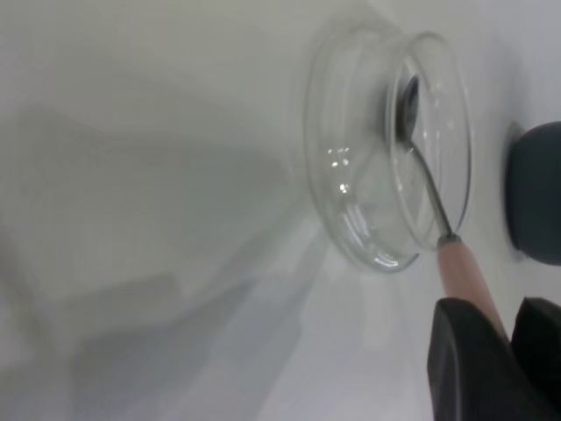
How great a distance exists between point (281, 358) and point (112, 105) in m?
0.085

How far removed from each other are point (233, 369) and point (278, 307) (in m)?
0.023

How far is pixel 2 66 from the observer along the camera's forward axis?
94 millimetres

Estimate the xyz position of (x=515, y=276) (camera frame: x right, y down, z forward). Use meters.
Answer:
(0.151, 0.040, 0.357)

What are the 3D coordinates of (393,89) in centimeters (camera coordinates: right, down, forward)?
(4.2, -5.0, 21.1)

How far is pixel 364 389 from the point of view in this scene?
0.194 meters

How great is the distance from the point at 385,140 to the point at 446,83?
0.076m

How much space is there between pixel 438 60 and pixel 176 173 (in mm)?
175

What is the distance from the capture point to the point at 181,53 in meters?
0.127

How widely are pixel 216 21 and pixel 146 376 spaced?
87mm

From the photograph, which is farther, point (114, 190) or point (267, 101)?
point (267, 101)

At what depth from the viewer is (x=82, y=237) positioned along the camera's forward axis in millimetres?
105

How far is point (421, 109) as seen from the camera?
23.7cm

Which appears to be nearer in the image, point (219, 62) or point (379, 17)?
point (219, 62)

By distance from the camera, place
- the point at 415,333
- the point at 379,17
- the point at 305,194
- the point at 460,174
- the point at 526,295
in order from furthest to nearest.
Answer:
the point at 526,295 > the point at 460,174 > the point at 415,333 > the point at 379,17 > the point at 305,194

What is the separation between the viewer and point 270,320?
151mm

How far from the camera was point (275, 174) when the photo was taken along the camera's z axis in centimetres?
15.4

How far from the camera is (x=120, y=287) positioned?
11.2 centimetres

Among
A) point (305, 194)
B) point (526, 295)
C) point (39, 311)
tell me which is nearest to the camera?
point (39, 311)

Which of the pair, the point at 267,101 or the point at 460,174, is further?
the point at 460,174

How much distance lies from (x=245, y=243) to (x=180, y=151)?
0.105 ft

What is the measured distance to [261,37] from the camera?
151 millimetres

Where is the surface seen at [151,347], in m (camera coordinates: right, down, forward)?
(-0.029, 0.029, 0.118)
